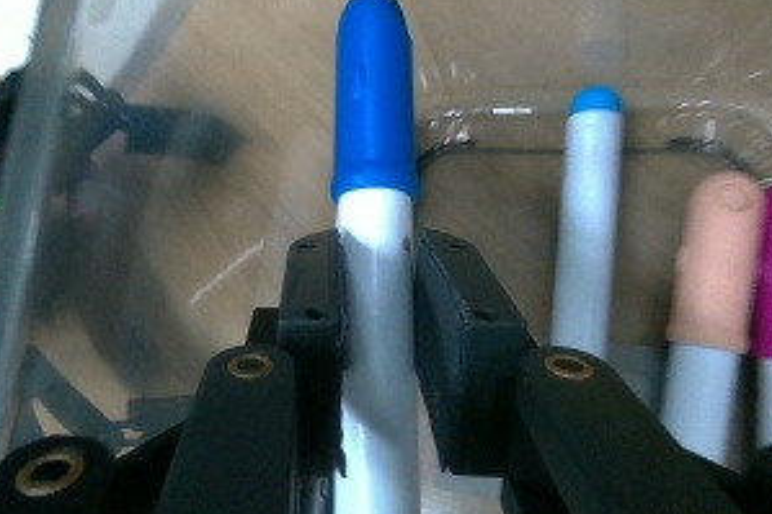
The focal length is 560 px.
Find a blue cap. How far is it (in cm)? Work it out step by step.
Pixel: (373, 91)
Edge pixels: (336, 94), (411, 94)
Span in the image = 411 − 336 = 75 px
Physical span ≈ 1.6 cm
Distance = focal length × physical span ÷ span in the image = 560 × 1.6 ÷ 75 = 11.9 cm
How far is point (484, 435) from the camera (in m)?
0.078
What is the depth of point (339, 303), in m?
0.083
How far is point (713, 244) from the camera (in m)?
0.144
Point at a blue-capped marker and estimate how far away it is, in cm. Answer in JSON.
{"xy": [595, 125], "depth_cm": 16.7}
